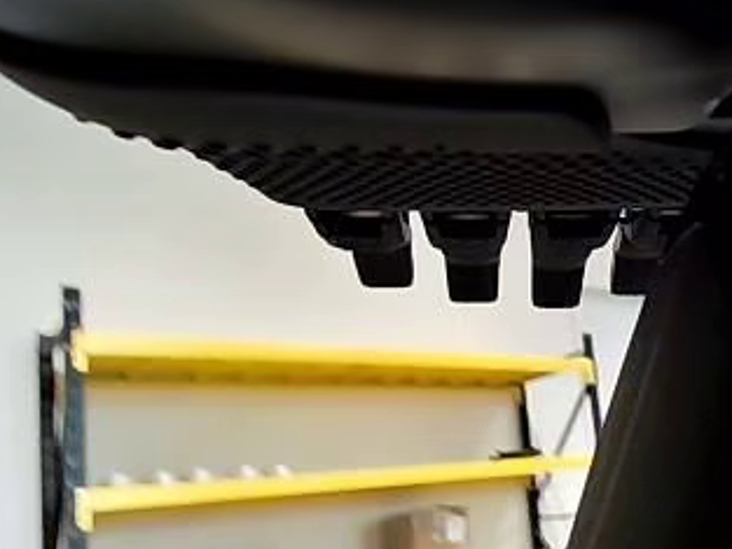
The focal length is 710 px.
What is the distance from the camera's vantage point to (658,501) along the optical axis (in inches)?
2.54

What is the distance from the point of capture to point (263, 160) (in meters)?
0.08

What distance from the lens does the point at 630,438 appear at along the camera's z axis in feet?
0.24

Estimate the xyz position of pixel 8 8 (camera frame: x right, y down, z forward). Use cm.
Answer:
(-2.6, -1.9, 6.2)

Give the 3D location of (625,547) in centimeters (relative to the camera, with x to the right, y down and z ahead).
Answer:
(2.7, 2.9, 6.9)

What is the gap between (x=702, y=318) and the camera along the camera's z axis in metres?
0.06

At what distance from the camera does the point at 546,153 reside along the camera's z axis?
71mm

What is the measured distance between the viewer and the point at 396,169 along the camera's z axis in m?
0.08

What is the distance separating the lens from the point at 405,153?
0.247ft

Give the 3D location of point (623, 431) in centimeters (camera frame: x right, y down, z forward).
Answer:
(2.9, 1.8, 7.5)

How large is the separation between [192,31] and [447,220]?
6.6 centimetres

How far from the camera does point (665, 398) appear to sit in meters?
0.07

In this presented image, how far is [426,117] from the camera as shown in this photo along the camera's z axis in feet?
0.22
